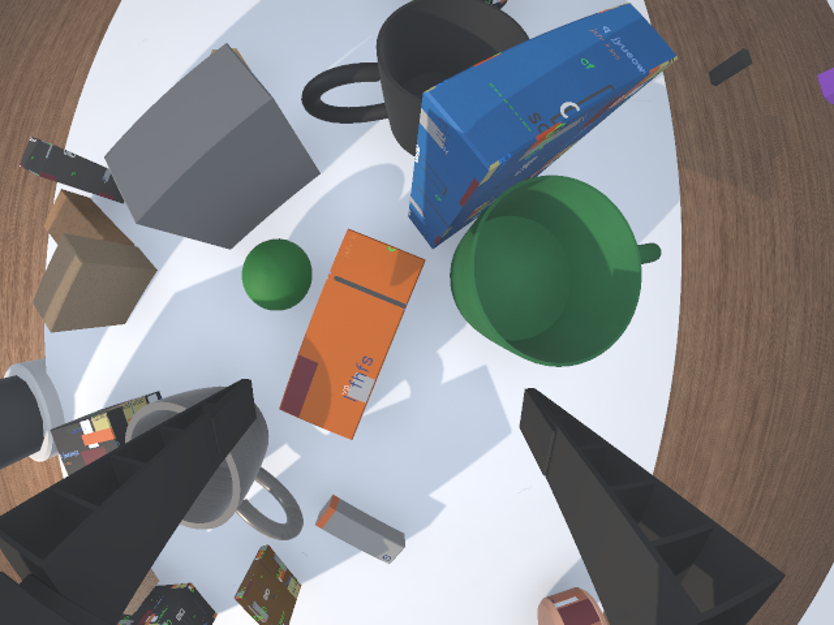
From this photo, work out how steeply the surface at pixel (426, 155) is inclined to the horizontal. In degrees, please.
About 90 degrees.
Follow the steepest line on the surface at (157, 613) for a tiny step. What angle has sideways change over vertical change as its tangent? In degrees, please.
About 0 degrees.
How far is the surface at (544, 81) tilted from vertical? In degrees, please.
About 90 degrees.
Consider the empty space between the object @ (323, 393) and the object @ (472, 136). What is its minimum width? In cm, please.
About 1.2 centimeters.
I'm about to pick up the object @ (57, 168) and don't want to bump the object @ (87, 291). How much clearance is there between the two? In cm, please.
About 3.8 centimeters.
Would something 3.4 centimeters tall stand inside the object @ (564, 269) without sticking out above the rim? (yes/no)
Yes.
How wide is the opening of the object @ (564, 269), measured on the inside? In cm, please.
About 8.0 centimeters.
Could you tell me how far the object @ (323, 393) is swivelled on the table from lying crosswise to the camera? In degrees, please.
About 68 degrees.
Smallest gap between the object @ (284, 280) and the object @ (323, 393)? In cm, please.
About 1.1 centimeters.
